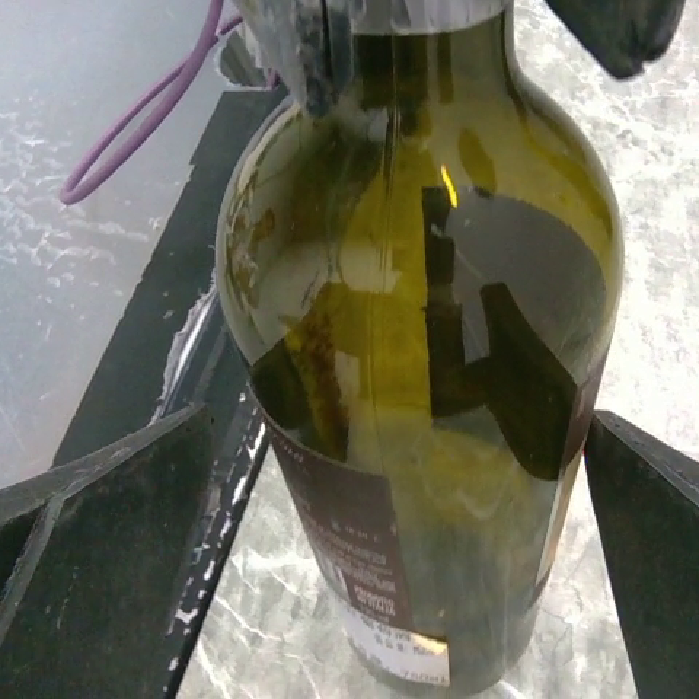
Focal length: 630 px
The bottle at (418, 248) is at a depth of 8.5 cm.
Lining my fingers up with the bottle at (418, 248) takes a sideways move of 0.6 cm to the right.
